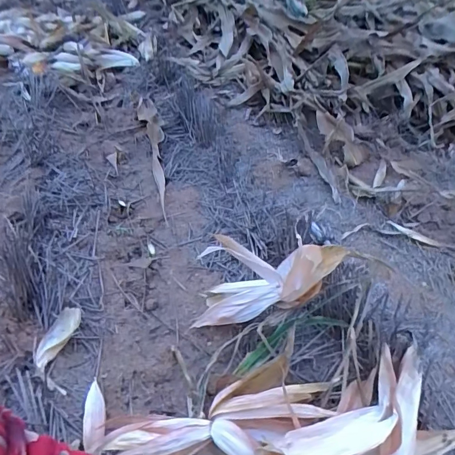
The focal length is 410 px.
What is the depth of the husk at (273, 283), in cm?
84.0
